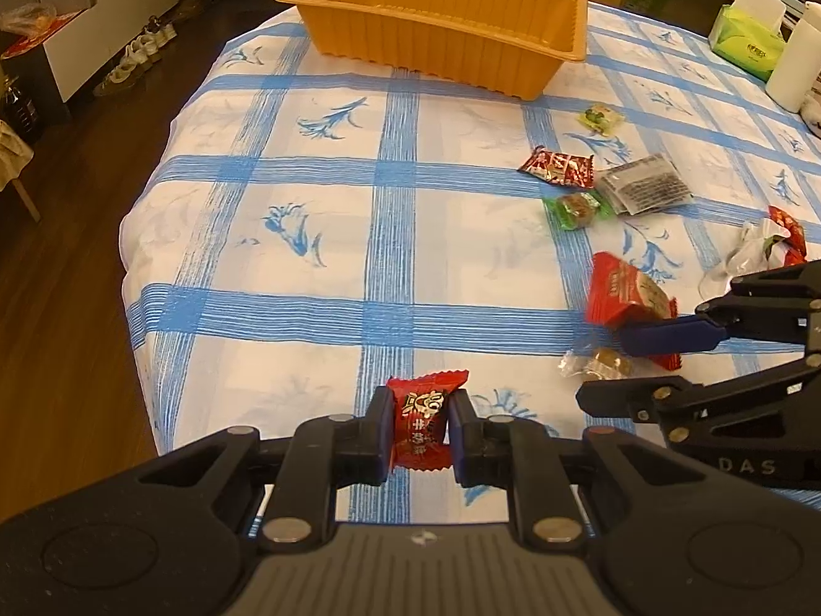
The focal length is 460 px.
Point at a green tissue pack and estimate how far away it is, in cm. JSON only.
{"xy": [738, 37], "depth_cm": 53.2}
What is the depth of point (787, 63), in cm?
46.7
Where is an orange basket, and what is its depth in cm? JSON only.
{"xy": [519, 26], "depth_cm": 46.6}
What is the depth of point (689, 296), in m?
0.266
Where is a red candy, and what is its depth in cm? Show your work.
Location: (419, 400)
Edges: (427, 374), (433, 469)
Size in pixels = √((433 - 427)² + (469 - 374)²) = 95 px
Real size ≈ 3.1 cm
Depth = focal length · real size / size in pixels = 460 · 3.1 / 95 = 15.0 cm
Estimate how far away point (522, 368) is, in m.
0.228
